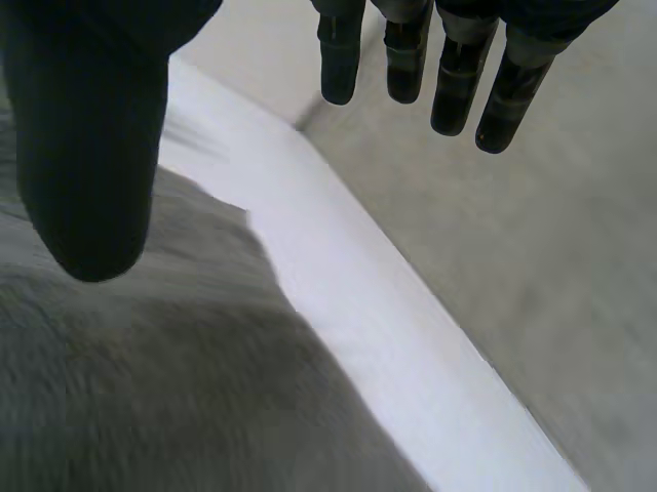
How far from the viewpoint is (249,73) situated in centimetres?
76.4

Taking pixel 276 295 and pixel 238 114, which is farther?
pixel 238 114

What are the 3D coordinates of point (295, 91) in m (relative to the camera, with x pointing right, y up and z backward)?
(-0.062, 0.317, -0.846)

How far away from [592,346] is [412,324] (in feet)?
0.809

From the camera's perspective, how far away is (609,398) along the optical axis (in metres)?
0.501

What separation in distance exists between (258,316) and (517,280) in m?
0.449

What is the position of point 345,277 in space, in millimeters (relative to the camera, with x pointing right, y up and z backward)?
(23, -39, -461)

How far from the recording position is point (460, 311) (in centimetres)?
63.3

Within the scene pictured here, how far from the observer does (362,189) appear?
2.600 ft

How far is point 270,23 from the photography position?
721mm

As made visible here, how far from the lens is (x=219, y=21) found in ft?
2.208

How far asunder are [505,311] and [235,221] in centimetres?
43.0

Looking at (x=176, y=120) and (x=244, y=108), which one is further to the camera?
(x=244, y=108)

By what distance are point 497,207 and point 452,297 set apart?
0.520 ft

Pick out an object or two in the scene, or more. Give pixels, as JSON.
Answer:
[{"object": "towel", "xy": [153, 390]}]

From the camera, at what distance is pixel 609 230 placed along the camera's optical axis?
0.536 m

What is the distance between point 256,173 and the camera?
50.6cm

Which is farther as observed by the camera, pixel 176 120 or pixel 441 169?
pixel 441 169
